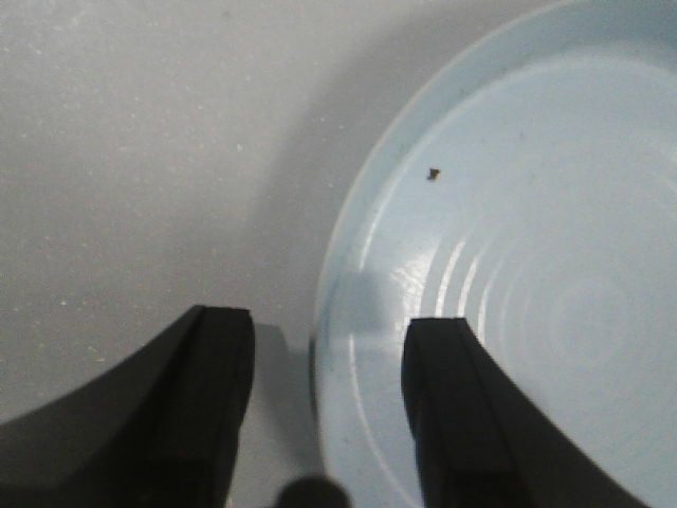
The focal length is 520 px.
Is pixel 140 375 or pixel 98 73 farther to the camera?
pixel 98 73

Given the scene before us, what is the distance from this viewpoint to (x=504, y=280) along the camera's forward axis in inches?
6.08

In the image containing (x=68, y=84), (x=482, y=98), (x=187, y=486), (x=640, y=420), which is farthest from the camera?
(x=640, y=420)

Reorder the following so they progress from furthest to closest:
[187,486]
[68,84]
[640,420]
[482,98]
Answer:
[640,420] → [482,98] → [68,84] → [187,486]

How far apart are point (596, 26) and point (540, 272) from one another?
0.071 m

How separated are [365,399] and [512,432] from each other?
0.071 metres

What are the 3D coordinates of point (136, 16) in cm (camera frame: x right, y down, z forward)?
(-4.9, -5.1, 12.5)

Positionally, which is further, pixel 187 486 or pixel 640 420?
pixel 640 420

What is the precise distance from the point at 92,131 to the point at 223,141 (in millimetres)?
31

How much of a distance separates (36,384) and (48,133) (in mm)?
61

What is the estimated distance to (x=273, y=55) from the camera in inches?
5.25

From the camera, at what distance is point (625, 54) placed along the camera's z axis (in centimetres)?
15.3

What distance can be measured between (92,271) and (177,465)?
7.2 centimetres

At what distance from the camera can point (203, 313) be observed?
10.9 centimetres

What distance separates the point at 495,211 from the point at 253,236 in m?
0.070

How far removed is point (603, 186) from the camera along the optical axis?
159 mm

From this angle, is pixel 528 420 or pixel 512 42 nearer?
pixel 528 420

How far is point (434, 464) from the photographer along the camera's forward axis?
0.262 ft

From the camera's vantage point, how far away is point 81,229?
12.7 centimetres

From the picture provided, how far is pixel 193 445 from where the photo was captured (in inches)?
2.94

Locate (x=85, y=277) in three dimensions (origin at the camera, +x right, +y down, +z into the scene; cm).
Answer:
(-6.3, 1.2, 12.9)

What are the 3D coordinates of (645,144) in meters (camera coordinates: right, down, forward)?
(0.094, -0.026, 0.161)

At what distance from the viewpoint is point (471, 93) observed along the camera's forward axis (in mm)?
143
